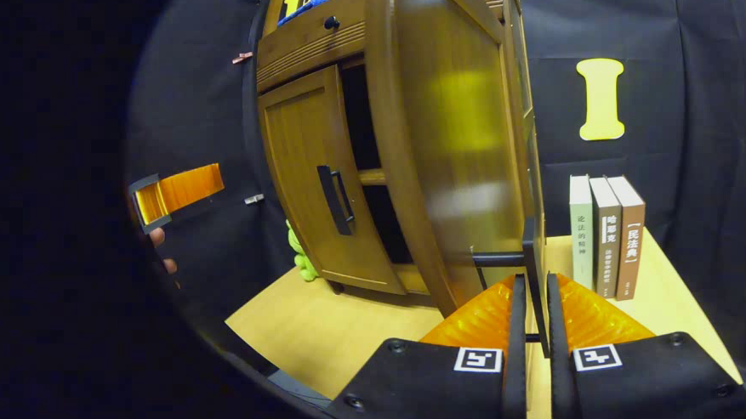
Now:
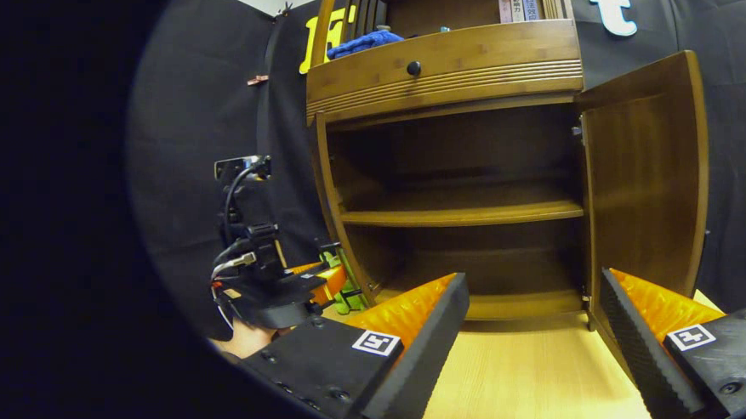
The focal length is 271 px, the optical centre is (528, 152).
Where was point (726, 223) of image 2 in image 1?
[727, 201]
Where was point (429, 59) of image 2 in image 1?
[348, 12]
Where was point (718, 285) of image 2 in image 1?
[714, 274]
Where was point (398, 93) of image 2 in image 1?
[321, 48]
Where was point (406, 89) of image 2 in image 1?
[327, 44]
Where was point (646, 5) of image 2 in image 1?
out of view
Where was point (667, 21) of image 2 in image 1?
out of view
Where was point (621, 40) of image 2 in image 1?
out of view
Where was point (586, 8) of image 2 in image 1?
out of view
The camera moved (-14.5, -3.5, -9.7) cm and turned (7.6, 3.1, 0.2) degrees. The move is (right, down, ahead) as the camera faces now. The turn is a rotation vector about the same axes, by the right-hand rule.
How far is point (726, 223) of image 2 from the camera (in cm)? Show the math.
In image 1: (727, 201)
Lens distortion: too large to triangulate
Depth by eye ≈ 86.2 cm
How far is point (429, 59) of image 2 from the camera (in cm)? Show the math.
In image 1: (348, 12)
Lens distortion: too large to triangulate
Depth by eye ≈ 43.9 cm
